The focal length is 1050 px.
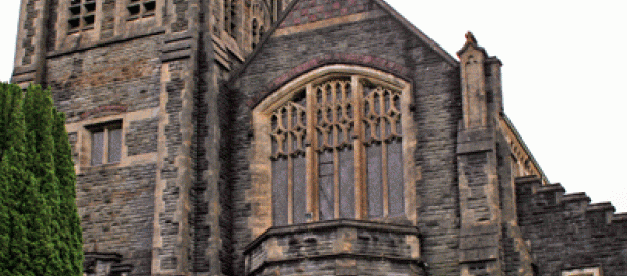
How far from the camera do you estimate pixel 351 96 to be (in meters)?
28.5

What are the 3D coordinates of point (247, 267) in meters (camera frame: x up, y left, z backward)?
(-3.25, 1.65, -26.24)

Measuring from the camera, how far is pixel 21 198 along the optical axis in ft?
72.7

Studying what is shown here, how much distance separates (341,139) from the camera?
28.3 metres

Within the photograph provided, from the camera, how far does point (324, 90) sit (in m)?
28.9

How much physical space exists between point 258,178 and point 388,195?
12.0 feet

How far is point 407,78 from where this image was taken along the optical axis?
27.9 m

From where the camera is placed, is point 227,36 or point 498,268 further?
point 227,36

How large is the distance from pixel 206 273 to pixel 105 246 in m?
3.54

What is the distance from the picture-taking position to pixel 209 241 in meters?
27.1

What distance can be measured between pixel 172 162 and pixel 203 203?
4.53ft

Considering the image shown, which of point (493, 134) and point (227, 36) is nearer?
point (493, 134)

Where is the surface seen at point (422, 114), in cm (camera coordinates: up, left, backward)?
(61, -286, -2748)

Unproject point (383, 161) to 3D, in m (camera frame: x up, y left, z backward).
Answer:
(-0.61, -1.84, -27.57)

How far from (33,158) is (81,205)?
663 centimetres

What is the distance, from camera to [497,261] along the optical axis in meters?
24.5

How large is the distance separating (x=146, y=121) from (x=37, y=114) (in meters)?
6.49

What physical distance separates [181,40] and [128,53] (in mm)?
2200

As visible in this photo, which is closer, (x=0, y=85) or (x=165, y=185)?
(x=0, y=85)

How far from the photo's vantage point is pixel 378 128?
2801cm

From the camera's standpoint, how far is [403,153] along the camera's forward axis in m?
27.3
